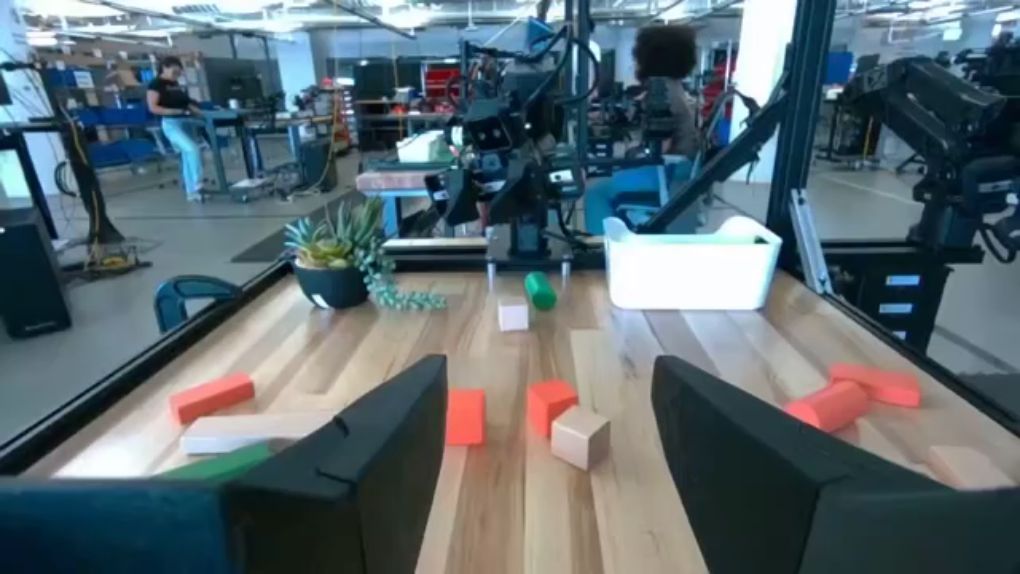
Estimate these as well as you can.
I want to know how far the tan cube seen at 579,424 is from the camera. Measure in centimetres. Format: JSON Answer: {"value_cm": 36.3}
What's the depth of the white tray seen at 674,271 in this frame? Measure in centimetres. Format: JSON Answer: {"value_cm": 59.5}
How much jaw opening does the tan cube seen at 579,424 require? Measure in centimetres. Format: JSON Answer: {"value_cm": 4.2}
Estimate, in the real 3D scene, the distance from the tan cube seen at 579,424 to the white tray seen at 674,271. Measure in centimetres. Format: JSON Answer: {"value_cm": 29.4}
